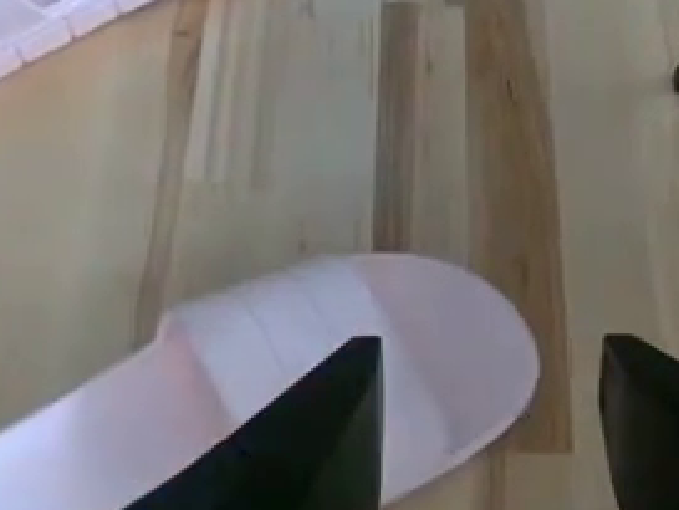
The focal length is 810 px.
In this photo, of the point at x=128, y=299 and the point at x=488, y=416, the one closer to the camera is the point at x=488, y=416.
The depth of the point at x=58, y=436 is 12.1 in.
Measured from the camera, the point at x=182, y=6 is 16.3 in away.
Between the point at x=135, y=329 and the point at x=244, y=317, the nearer to the camera turns out to be the point at x=244, y=317.
